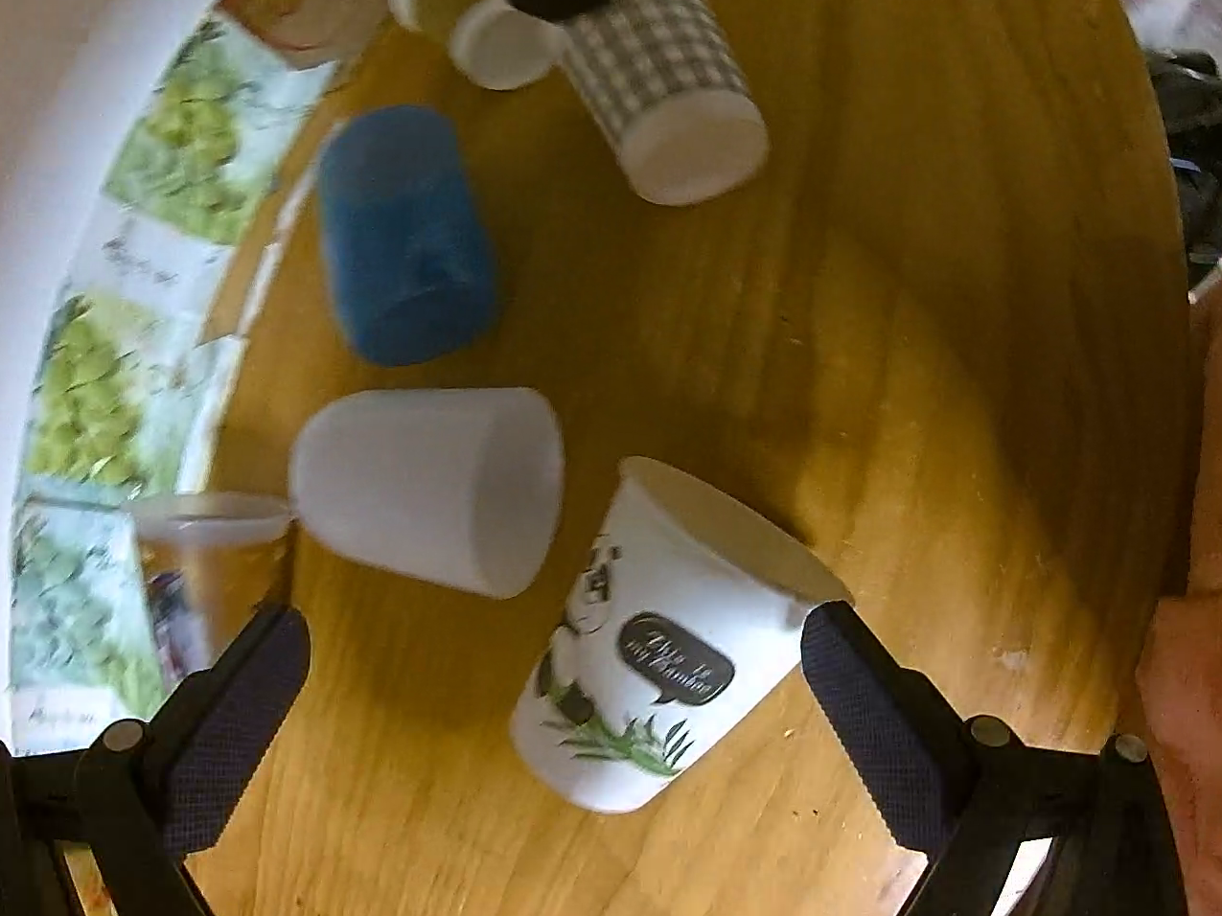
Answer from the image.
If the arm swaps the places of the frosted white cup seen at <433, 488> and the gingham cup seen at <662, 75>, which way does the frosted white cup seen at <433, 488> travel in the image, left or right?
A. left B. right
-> B. right
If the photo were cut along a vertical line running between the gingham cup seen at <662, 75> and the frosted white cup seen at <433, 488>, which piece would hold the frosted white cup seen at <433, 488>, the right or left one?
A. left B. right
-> A. left
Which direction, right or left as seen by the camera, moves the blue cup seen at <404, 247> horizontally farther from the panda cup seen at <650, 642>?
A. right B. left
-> B. left
